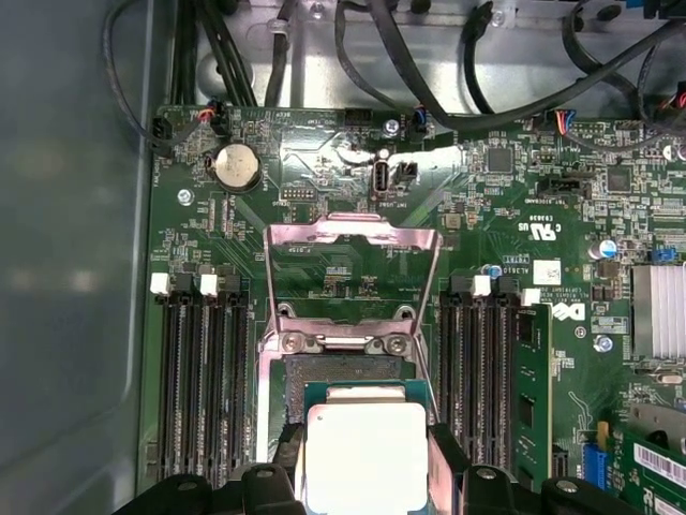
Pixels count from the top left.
Question: For this image, determine the depth of the cpu located at column 364, row 449. In cm, please. Answer in JSON.
Answer: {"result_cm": 14.7}

Question: At what distance from the camera does the open motherboard socket located at column 348, row 370 appear? In cm, please. Answer in JSON.
Answer: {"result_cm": 18.8}

Question: Is the spot at column 509, row 484 located more distant from the camera compared to the spot at column 666, row 37? Answer in JSON.
Answer: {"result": false}

